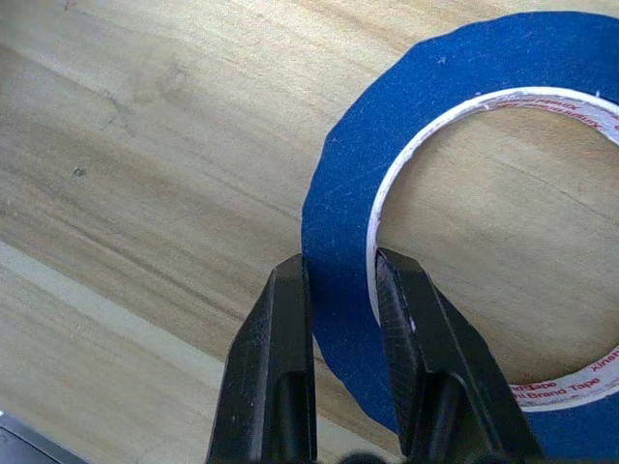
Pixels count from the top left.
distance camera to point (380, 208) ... 0.10 meters.
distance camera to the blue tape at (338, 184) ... 0.10 meters.
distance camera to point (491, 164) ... 0.10 meters.
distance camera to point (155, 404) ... 0.13 meters.
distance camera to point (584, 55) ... 0.09 meters.
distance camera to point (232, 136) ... 0.11 meters.
